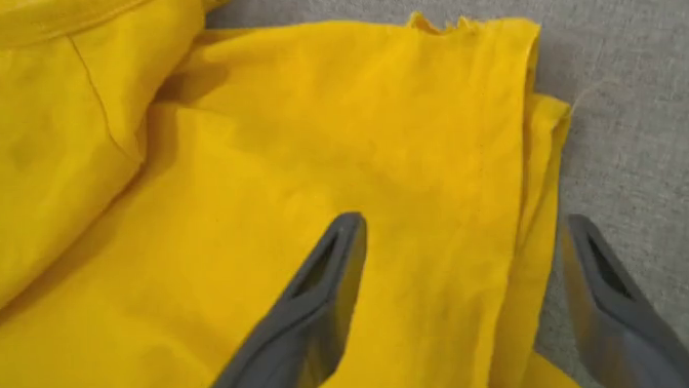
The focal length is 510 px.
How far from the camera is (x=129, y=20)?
18.0cm

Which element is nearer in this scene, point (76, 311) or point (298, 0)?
point (76, 311)

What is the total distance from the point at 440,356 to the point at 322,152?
7.3cm

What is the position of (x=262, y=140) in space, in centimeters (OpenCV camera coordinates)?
(-2.5, -1.7, 17.0)

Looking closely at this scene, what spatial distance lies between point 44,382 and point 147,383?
3.7 cm

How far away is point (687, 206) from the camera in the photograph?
12.9 centimetres

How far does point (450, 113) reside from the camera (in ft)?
0.483

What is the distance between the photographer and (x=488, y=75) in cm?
14.2

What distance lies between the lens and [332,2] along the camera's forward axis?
204 mm

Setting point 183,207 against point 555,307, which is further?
point 183,207

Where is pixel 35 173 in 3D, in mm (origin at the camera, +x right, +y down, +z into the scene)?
(-97, -7, 186)

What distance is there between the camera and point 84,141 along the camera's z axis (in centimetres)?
18.1

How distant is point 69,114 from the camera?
184 mm

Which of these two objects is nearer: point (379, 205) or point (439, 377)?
point (439, 377)

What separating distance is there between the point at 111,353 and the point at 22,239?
4.8 centimetres

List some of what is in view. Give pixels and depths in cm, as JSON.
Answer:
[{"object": "hem", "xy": [527, 227], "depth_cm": 13.7}]

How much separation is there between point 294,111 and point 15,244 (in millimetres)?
96

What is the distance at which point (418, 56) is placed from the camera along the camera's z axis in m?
0.153
